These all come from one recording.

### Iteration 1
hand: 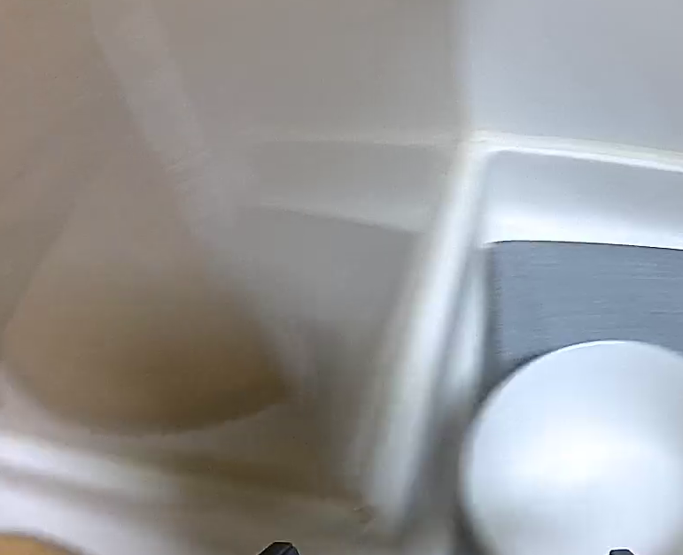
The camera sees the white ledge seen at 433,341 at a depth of 28 cm.
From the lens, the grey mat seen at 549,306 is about 33 cm away.

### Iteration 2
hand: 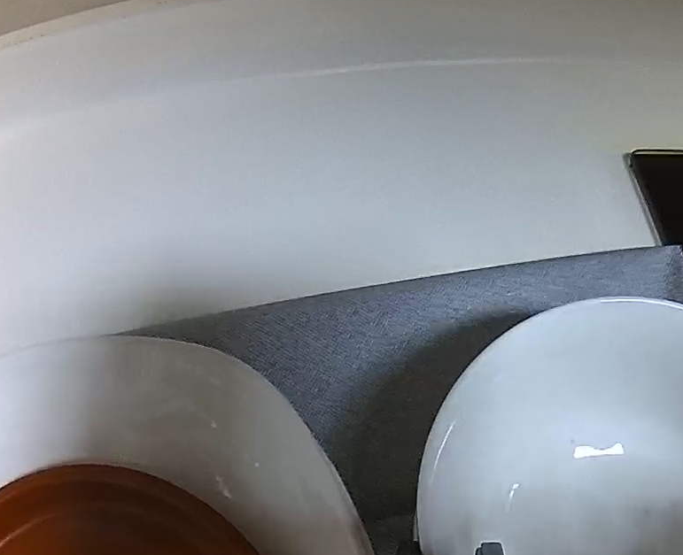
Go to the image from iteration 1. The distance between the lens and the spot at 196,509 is 26 cm.
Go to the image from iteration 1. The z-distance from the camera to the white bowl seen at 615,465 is 23 cm.
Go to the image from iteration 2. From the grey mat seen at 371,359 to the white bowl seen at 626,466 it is 10 cm.
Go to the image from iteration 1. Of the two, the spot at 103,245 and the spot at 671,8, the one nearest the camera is the spot at 103,245.
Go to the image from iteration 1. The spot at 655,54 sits 29 cm from the camera.
